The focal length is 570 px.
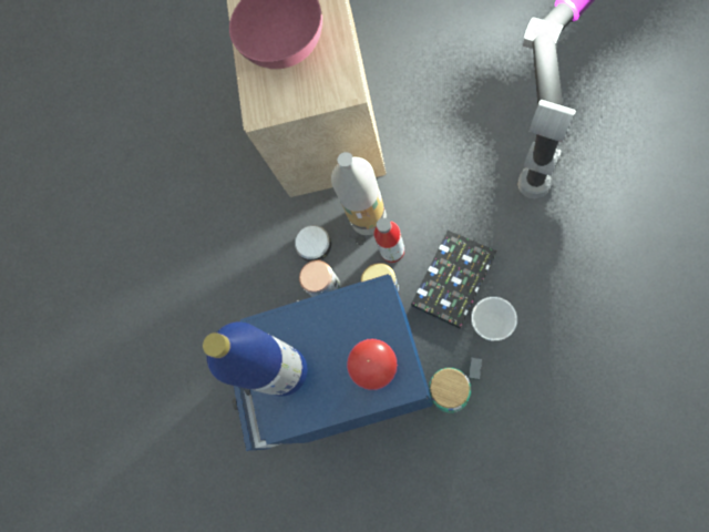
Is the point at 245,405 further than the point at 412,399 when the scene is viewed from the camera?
Yes

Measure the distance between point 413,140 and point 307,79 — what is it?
377 millimetres

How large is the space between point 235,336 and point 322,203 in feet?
2.31

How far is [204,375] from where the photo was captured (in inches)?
52.93

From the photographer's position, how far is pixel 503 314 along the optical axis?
124.4 centimetres

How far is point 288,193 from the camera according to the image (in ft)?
4.65

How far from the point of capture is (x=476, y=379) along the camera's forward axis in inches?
48.52

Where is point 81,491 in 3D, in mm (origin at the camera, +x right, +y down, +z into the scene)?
(-624, 515, 1315)

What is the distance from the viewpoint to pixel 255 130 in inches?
44.51

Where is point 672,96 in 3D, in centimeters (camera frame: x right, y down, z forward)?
(75.3, -40.0, 134.7)

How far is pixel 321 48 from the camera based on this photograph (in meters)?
1.16

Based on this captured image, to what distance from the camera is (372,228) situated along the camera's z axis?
52.81 inches

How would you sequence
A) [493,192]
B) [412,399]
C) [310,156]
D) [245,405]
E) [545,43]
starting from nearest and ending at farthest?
[412,399], [545,43], [245,405], [310,156], [493,192]

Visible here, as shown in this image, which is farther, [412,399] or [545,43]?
[545,43]

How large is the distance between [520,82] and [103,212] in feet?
3.69

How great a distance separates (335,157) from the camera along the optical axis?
128.9 cm

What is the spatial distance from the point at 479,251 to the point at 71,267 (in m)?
1.03
